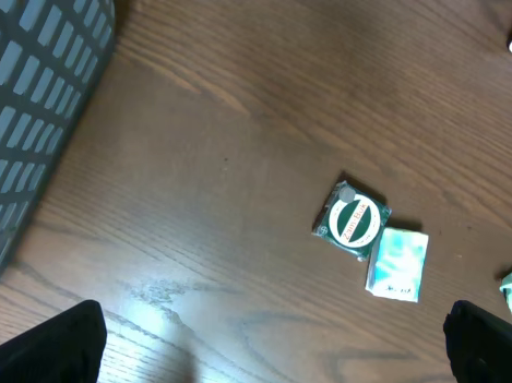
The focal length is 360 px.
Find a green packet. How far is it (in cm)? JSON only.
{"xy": [350, 222], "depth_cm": 37.7}
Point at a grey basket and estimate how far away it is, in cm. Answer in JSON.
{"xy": [15, 54], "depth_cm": 21.3}
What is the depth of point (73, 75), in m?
0.30
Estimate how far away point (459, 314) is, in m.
0.09
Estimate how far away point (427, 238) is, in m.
0.38
